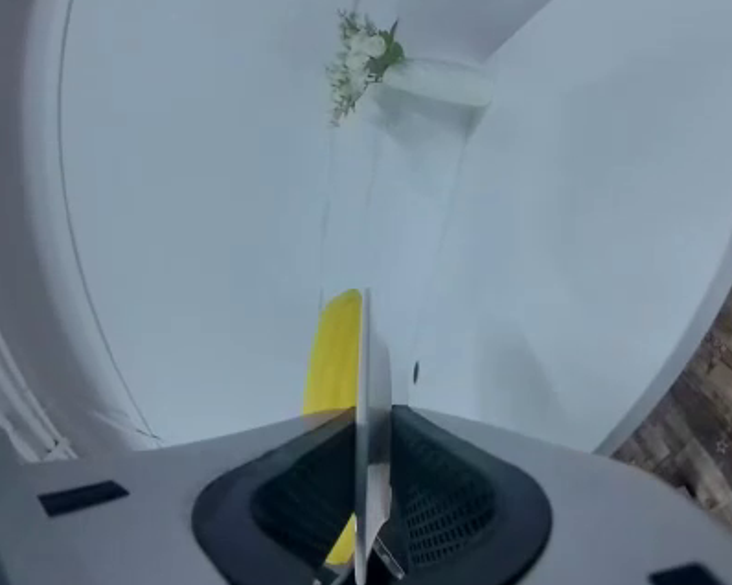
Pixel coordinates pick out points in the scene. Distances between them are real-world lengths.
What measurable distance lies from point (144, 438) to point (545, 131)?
2.61 metres

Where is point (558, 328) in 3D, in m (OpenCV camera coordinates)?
(0.168, 0.034, 0.215)

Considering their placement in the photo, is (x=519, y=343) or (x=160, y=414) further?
(x=160, y=414)

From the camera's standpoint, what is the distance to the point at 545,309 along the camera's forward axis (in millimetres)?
239

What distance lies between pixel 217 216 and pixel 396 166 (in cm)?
54.3

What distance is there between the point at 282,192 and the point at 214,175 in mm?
220

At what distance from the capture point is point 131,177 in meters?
0.74

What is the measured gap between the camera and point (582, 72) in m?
0.18

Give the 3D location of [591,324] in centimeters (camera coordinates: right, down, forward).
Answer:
(16.9, 2.7, 17.5)

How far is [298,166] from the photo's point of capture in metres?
0.67

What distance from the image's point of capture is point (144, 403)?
54.64 inches

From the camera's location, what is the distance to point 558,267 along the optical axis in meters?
0.23

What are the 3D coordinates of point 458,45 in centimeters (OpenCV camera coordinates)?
(20.7, -55.6, 47.4)

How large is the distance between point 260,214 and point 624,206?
0.79m

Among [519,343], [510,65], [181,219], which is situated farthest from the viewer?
[181,219]

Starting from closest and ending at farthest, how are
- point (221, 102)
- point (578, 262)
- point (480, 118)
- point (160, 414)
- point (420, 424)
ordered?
point (420, 424)
point (578, 262)
point (480, 118)
point (221, 102)
point (160, 414)

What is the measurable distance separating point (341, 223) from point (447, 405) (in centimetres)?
51.0

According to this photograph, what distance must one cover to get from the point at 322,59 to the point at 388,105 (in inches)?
7.81

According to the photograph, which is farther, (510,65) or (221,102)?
(221,102)

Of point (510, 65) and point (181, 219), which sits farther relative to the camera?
point (181, 219)

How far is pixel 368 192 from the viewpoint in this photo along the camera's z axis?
676 mm

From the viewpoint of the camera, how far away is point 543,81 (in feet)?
0.82

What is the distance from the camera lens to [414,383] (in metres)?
0.78
